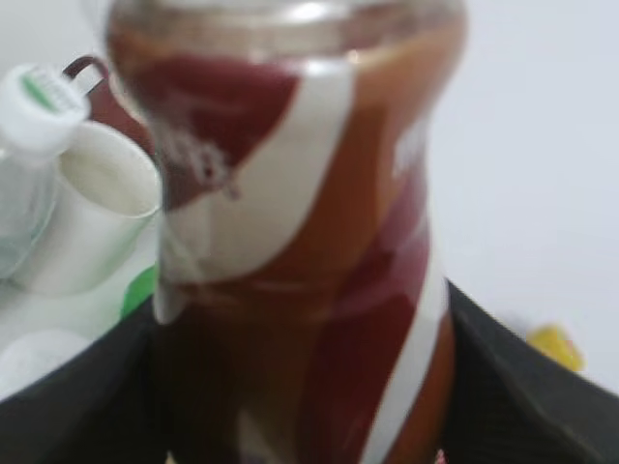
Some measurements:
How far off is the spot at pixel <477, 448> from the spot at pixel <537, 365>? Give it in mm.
19

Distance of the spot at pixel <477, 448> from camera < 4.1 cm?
nope

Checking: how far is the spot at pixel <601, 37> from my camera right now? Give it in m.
0.327

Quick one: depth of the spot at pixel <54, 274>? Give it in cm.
31.6

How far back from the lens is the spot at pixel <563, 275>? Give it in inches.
11.8

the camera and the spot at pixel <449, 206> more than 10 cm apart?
yep

